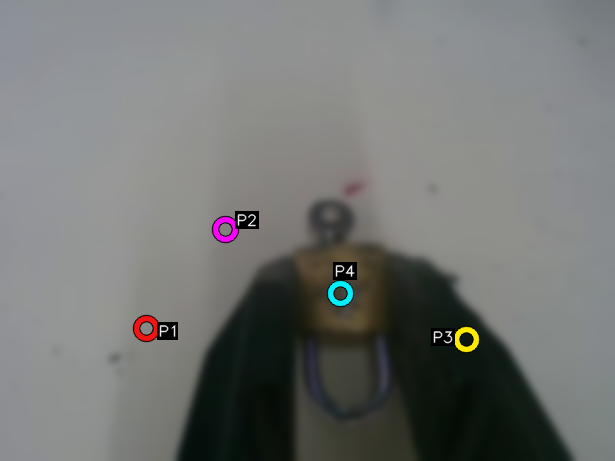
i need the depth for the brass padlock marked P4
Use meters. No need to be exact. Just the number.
0.09
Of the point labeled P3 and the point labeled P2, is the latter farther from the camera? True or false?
true
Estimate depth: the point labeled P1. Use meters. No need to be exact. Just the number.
0.10
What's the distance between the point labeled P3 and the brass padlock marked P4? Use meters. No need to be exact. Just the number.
0.03
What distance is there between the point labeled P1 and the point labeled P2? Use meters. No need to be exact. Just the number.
0.04
